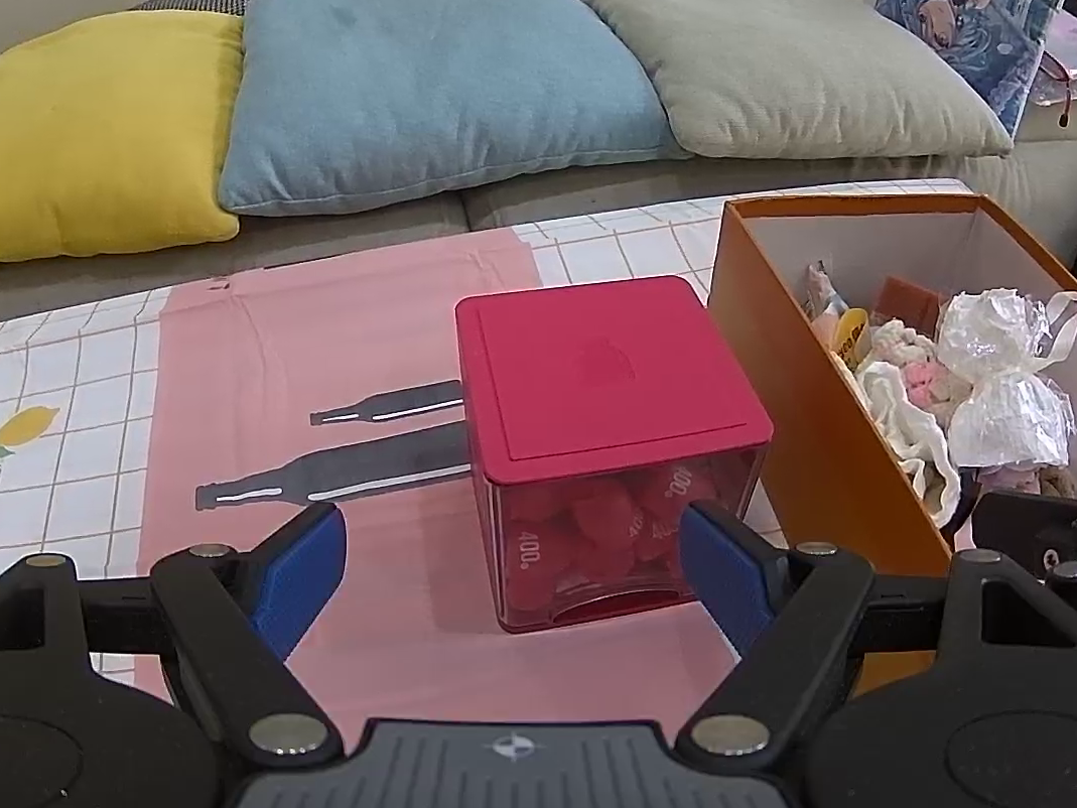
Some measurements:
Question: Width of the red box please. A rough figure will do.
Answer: Approximately 0.12 metres

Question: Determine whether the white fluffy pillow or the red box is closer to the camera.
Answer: The red box

